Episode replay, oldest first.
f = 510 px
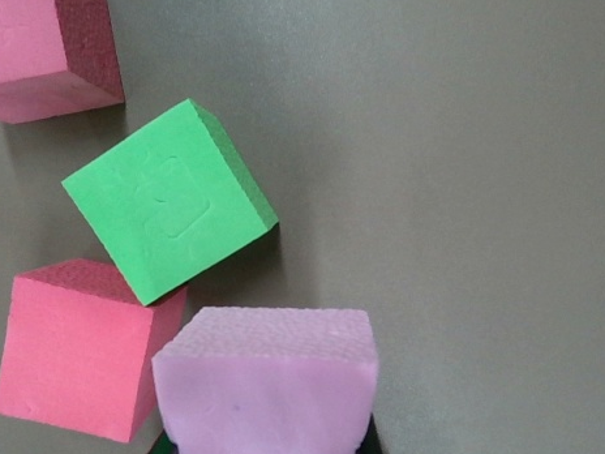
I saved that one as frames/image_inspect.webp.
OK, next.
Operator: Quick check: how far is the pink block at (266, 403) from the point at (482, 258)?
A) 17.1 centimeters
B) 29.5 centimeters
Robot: A)
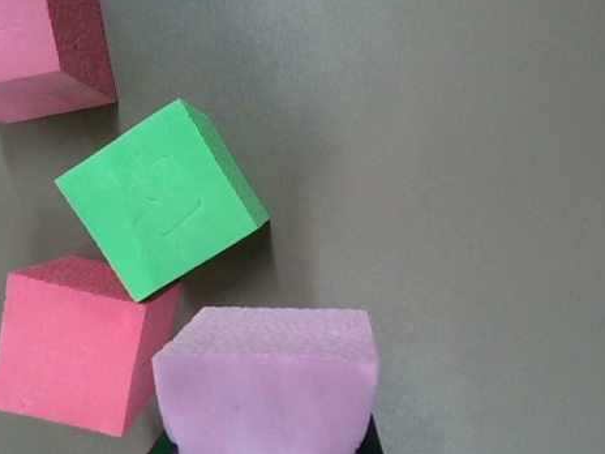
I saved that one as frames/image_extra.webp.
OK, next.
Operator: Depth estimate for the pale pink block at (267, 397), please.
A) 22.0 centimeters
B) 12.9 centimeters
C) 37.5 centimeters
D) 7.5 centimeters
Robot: B)
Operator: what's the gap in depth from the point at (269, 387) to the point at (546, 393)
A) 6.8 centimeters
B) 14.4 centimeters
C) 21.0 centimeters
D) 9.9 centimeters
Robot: B)
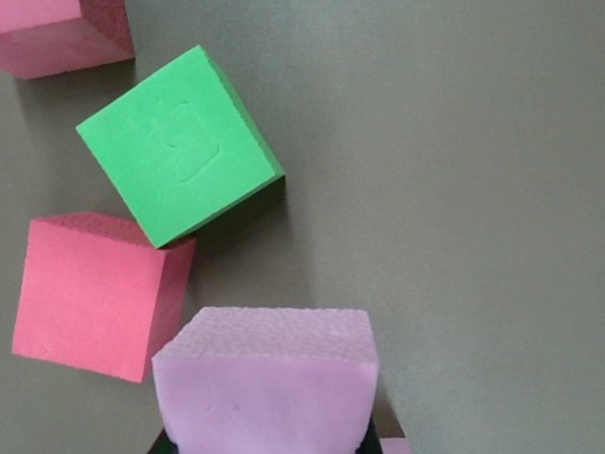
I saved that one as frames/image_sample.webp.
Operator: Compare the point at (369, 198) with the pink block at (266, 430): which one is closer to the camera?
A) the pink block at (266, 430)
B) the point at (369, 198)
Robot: A)
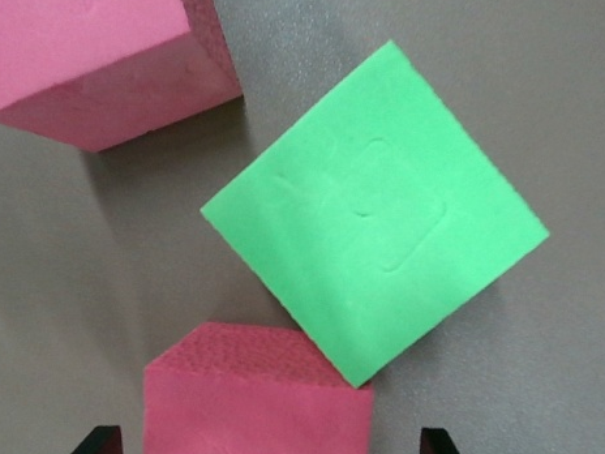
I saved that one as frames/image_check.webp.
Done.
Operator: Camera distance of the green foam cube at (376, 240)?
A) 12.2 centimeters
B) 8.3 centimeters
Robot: A)
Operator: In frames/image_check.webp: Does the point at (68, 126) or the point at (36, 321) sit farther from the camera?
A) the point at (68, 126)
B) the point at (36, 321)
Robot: B)
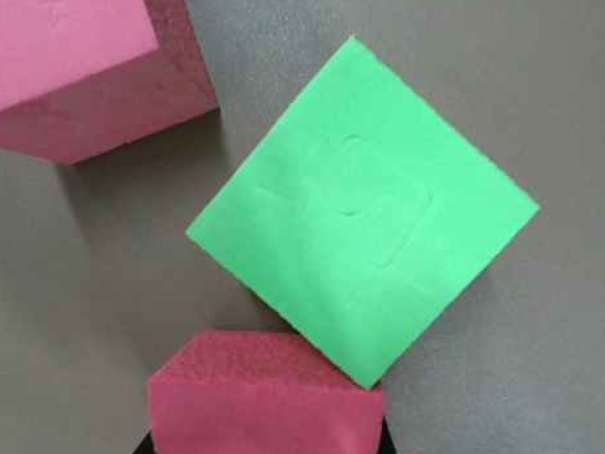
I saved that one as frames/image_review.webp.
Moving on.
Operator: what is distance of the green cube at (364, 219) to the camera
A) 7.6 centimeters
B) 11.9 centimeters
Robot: B)
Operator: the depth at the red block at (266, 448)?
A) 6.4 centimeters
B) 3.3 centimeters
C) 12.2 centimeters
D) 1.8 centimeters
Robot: C)
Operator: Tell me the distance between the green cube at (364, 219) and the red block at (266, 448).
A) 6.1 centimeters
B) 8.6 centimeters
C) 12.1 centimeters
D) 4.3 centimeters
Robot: A)
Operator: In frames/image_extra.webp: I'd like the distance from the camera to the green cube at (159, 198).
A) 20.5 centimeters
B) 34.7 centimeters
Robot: A)
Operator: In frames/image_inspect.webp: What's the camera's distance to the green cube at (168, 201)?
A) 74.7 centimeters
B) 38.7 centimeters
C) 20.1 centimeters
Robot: C)
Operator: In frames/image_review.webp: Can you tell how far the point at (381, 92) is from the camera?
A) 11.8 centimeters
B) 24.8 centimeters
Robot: A)
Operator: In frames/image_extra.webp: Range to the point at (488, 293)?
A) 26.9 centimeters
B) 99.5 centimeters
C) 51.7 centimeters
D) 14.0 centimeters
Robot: A)
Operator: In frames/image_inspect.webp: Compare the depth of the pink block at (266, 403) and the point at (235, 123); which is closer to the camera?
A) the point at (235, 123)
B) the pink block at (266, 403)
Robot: B)
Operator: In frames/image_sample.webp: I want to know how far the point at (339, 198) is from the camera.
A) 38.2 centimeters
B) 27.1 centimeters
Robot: B)
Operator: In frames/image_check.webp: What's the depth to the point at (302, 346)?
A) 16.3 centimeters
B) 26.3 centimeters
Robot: A)
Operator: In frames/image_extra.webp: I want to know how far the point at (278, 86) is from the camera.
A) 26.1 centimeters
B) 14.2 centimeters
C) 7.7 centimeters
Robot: A)
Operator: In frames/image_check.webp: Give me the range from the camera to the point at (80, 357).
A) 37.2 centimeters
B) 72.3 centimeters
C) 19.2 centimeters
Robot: C)
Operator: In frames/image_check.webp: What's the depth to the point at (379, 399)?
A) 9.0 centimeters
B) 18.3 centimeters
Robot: B)
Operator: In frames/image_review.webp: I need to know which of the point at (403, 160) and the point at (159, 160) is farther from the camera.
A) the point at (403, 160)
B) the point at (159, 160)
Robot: B)
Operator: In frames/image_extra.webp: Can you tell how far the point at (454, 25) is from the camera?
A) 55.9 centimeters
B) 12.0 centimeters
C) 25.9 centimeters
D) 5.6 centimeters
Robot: C)
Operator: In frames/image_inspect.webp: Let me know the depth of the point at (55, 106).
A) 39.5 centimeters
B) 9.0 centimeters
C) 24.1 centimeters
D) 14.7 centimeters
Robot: C)
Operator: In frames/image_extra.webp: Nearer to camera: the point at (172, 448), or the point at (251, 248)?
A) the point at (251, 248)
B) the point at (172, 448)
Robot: B)
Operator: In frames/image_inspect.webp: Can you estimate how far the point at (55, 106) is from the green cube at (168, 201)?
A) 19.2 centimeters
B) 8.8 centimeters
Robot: B)
